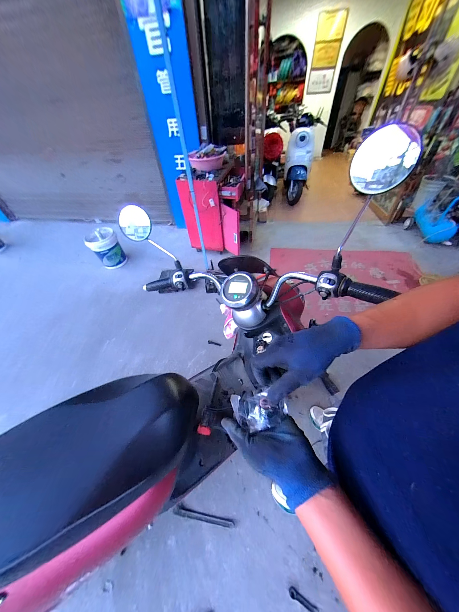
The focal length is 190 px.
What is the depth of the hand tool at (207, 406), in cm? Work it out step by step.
Opposite edges: (214, 377), (205, 436)
True size across the line of sight ≈ 29.4 cm
Apparent size = √((214 - 205)² + (436 - 377)²) = 60 px
Depth = focal length · true size / apparent size = 190 · 29.4 / 60 = 93.1 cm
